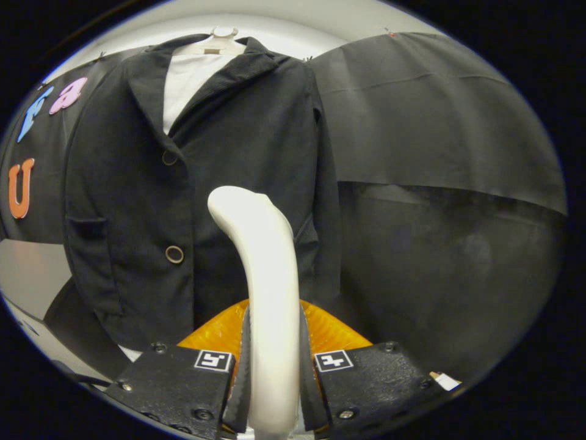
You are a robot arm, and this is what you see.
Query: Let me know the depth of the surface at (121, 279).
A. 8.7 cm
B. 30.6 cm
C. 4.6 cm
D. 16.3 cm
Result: D.
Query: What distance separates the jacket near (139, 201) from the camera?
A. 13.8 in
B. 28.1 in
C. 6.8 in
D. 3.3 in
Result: C.
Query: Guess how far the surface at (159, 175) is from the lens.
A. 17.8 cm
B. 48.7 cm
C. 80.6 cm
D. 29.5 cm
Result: A.
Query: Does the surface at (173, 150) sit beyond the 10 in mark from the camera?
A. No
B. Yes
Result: A.
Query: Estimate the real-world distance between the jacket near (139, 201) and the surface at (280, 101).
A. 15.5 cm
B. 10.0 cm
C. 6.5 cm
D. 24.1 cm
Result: D.
